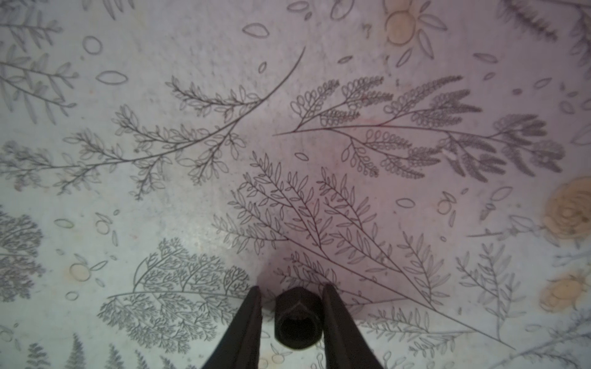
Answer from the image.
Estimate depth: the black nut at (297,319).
0.092 meters
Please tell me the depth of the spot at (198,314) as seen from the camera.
0.100 meters
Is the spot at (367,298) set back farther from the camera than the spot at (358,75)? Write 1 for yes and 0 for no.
1
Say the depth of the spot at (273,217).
0.089 meters
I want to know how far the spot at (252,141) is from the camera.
0.082 meters
